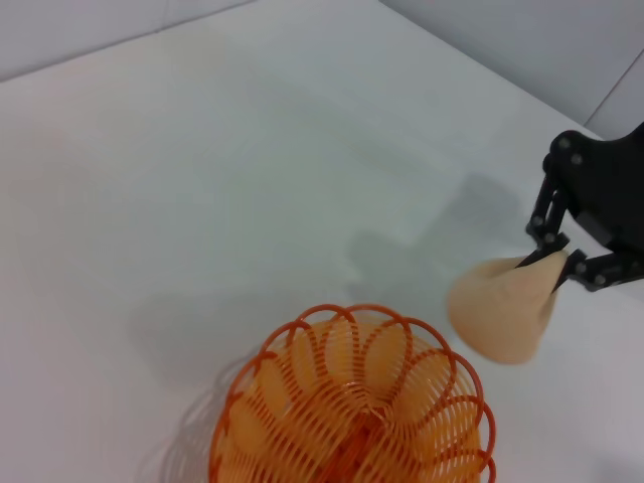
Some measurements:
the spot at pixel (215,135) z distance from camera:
50 cm
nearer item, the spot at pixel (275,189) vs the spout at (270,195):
not in the image
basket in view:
yes
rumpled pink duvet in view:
no
